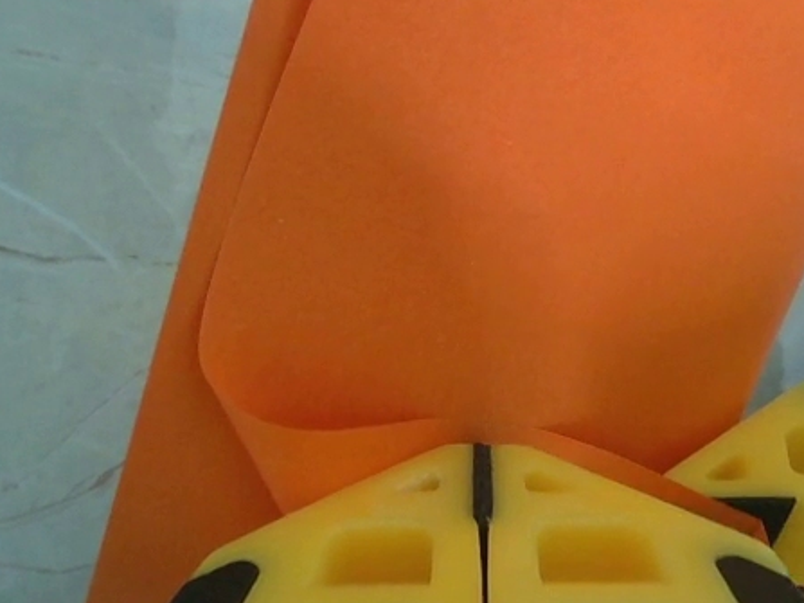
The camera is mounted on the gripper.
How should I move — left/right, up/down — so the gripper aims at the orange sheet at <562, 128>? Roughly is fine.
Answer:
right: 1cm, then up: 4cm
